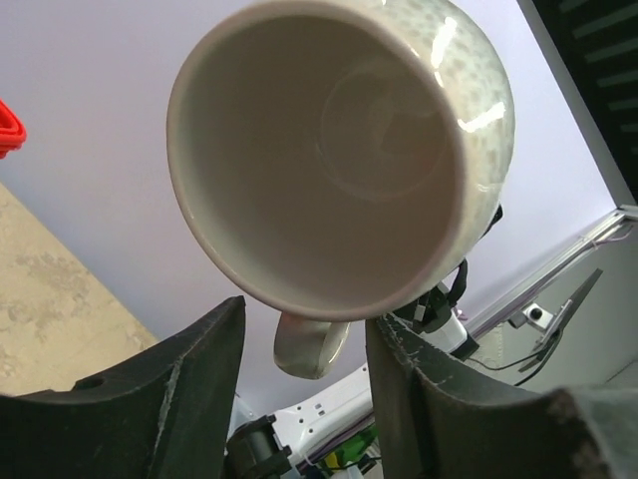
Who's closer to the camera, the spot at (592, 237) or the handle at (308, 344)? Return JSON.
Answer: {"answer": "handle at (308, 344)"}
What distance is the spot at (566, 81) from the camera at, in m? Return JSON.
Answer: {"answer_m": 2.196}
Out of the spot at (612, 276) and the spot at (166, 299), which one is the farther away? Return JSON.
Answer: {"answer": "spot at (612, 276)"}
Give the depth of the spot at (506, 204) relative to the camera. Answer in m. Return JSON.
Answer: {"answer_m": 0.809}
